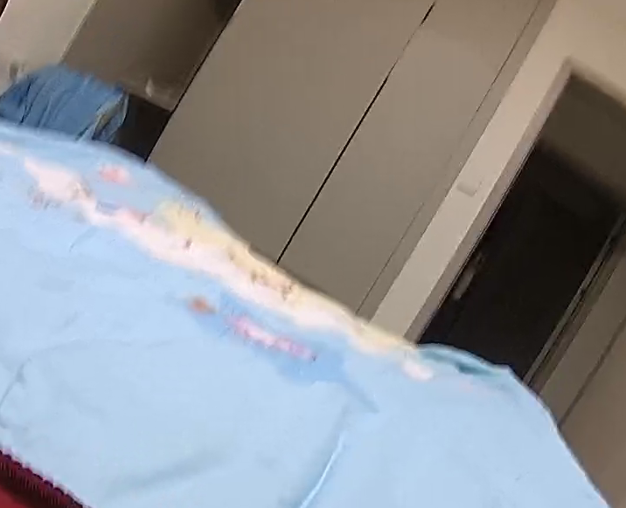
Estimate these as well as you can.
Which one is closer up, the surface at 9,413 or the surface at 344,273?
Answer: the surface at 9,413
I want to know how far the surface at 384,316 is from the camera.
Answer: 2.91 m
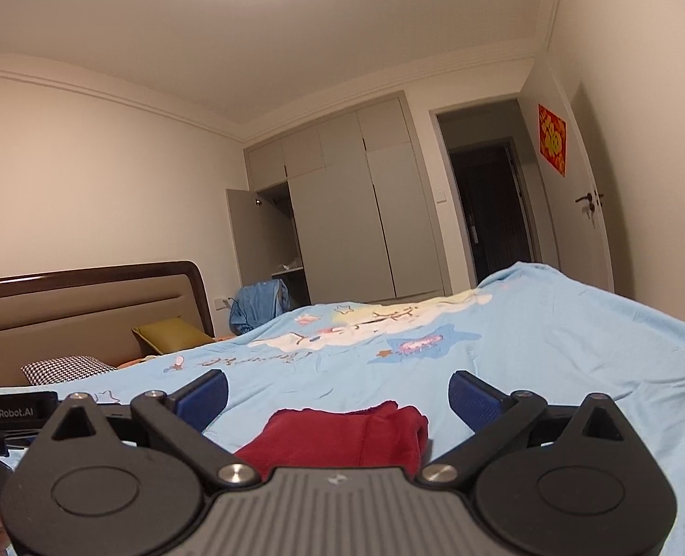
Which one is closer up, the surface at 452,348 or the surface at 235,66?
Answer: the surface at 452,348
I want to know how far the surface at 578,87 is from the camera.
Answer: 1.92 m
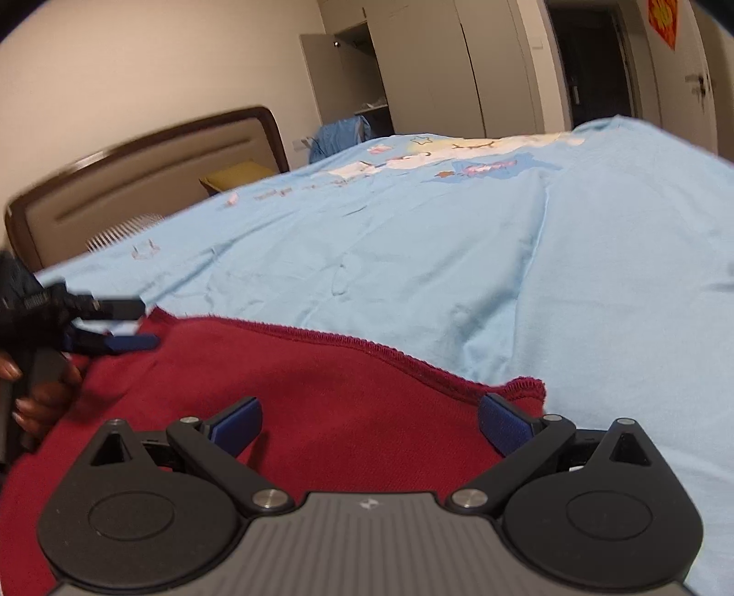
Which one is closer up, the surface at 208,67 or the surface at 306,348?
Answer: the surface at 306,348
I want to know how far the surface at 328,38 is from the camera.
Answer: 2.45 m
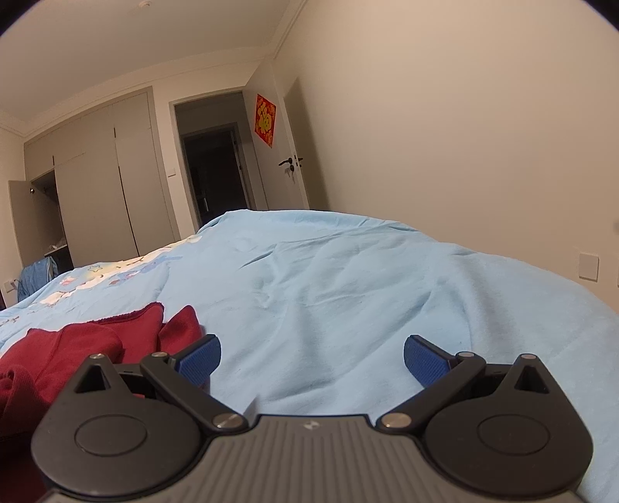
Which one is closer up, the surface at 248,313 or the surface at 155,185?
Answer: the surface at 248,313
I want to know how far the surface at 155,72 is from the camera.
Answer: 2.29 m
